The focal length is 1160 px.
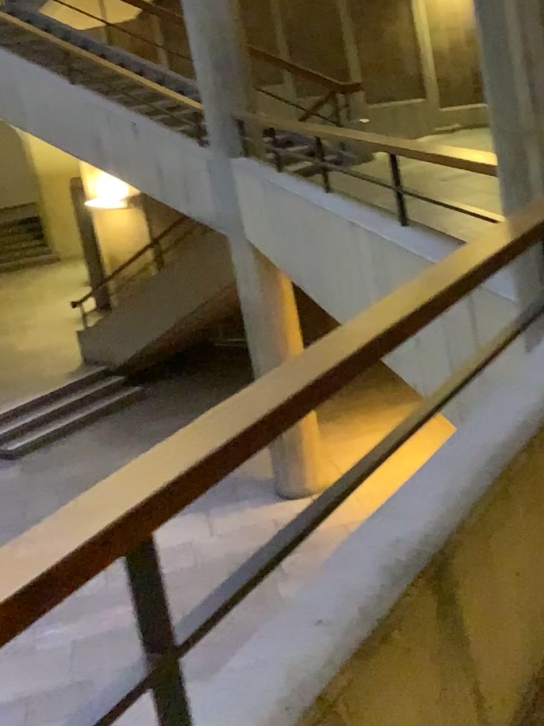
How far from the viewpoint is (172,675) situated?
1.67 meters

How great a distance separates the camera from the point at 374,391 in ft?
7.66

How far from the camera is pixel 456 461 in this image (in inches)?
103

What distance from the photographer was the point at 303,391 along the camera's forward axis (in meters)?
1.95

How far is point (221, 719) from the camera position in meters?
1.82

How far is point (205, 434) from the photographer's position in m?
1.74

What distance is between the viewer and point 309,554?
2.30 meters

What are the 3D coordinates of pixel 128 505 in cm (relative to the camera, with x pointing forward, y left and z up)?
(156, 18, -18)

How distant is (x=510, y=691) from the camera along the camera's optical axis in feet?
8.27

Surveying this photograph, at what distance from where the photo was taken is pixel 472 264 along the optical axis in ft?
8.25
